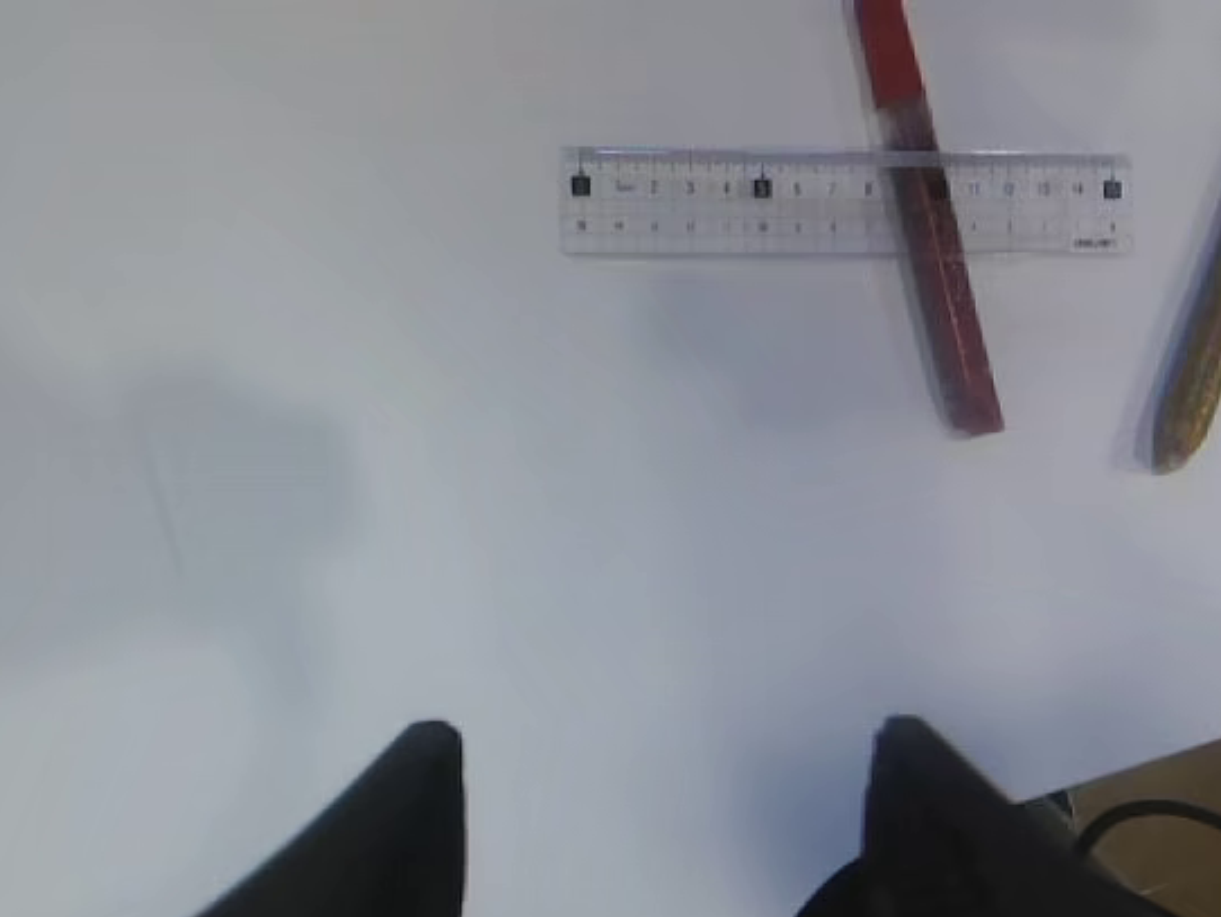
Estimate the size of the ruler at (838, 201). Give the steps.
Physical size ≈ 16.3 cm
Opposite edges: (562, 201), (1132, 201)
Size in the image = 1132 - 562 = 570 px
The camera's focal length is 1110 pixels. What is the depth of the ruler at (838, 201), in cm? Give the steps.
Depth = focal length * physical size / size in the image = 1110 * 16.3 / 570 = 31.7 cm
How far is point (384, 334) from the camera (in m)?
0.30
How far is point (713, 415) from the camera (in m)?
0.32
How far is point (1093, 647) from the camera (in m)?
0.34
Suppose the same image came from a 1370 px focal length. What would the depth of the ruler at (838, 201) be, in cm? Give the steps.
Depth = focal length * physical size / size in the image = 1370 * 16.3 / 570 = 39.2 cm
